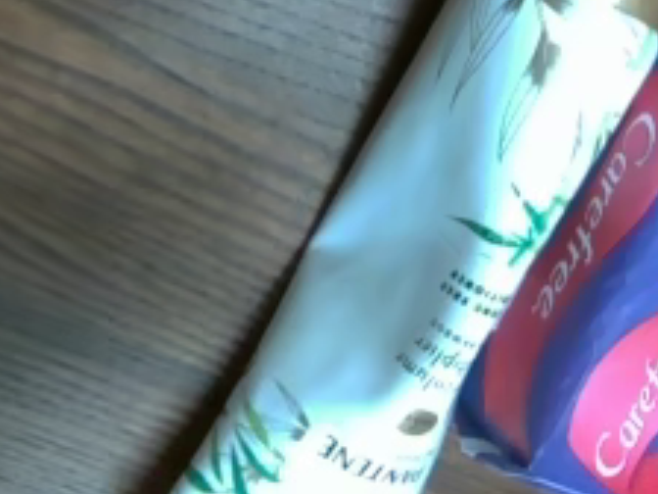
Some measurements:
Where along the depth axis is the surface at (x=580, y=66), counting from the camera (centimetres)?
20.3
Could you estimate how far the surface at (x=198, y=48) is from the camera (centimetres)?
23.3
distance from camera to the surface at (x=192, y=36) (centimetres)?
23.2
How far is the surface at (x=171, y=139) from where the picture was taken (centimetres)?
23.8
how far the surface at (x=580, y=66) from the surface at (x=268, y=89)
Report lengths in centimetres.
7.8
